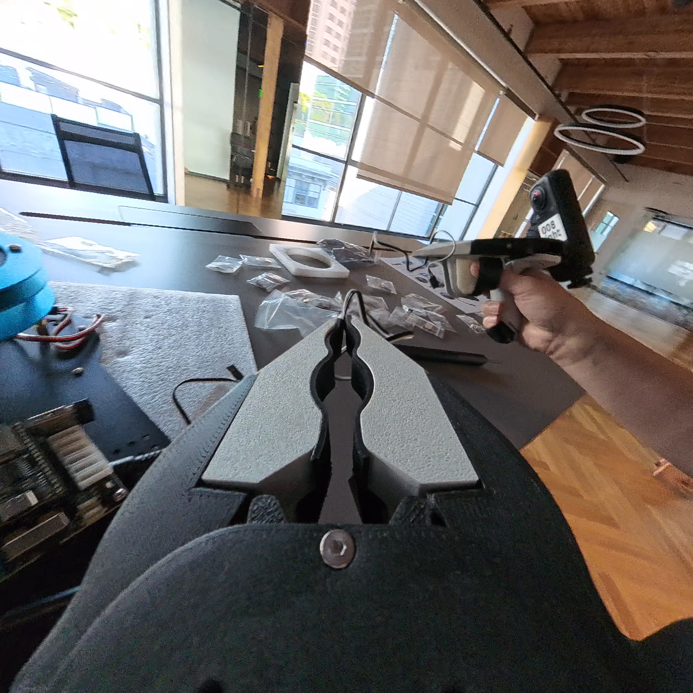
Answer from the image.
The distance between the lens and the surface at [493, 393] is 0.363 meters.
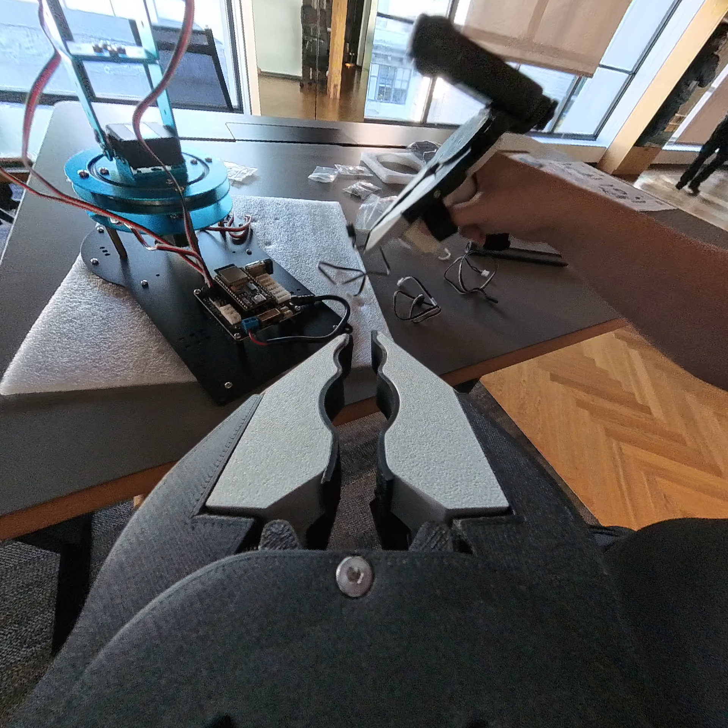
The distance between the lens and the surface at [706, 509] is 1.409 meters.
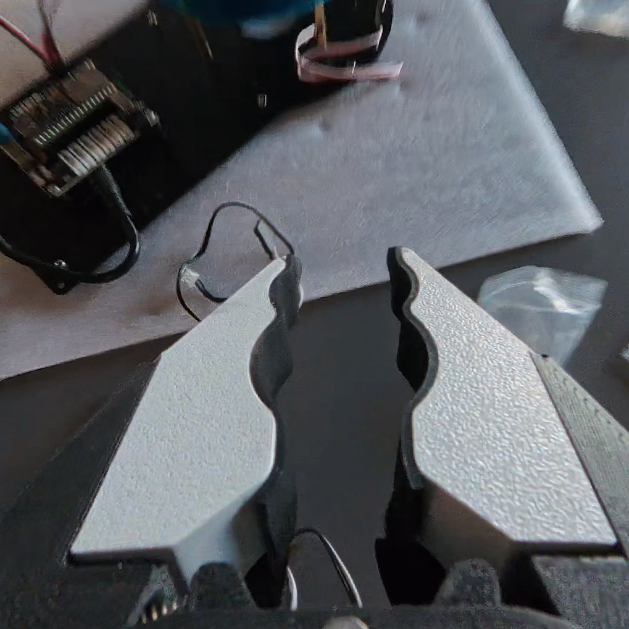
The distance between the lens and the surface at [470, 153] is 0.270 meters.
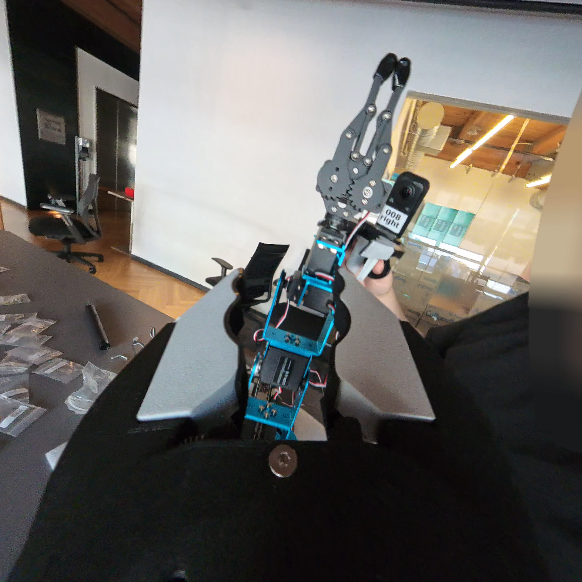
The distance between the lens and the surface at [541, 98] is 1.690 meters.
